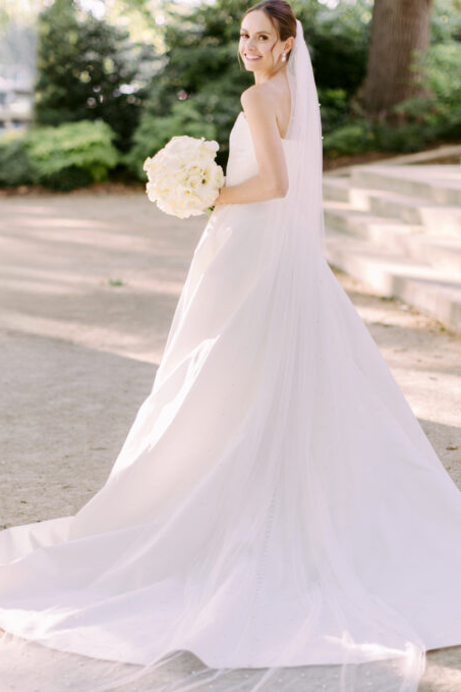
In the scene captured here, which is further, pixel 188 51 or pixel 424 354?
pixel 188 51

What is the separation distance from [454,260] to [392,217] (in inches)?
110

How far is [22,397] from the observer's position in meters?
6.22

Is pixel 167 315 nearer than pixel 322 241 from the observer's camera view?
No

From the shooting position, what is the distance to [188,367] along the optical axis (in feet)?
12.8

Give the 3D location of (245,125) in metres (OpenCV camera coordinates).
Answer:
(0.06, -0.84, 3.84)

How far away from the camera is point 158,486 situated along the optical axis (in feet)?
12.6

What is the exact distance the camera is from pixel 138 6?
2029 centimetres

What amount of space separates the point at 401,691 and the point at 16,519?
1997 millimetres

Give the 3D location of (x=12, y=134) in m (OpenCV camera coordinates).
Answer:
(-3.96, -3.85, 18.28)

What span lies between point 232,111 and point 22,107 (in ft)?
84.7

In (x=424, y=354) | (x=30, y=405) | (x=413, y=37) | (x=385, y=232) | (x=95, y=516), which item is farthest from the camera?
(x=413, y=37)

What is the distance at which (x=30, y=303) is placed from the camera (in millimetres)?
9052

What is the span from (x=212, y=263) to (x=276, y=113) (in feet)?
2.05

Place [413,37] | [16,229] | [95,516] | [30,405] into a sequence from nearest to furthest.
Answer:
[95,516], [30,405], [16,229], [413,37]

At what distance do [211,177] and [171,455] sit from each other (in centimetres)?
105

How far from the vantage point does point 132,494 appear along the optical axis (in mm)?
3833

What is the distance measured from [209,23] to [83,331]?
1118 cm

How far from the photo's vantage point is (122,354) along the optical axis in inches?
285

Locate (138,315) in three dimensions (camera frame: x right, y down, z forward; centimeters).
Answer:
(-77, -26, 844)

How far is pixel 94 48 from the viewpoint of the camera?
17716 mm

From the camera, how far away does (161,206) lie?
3.85 meters

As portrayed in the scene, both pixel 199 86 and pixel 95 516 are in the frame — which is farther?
pixel 199 86
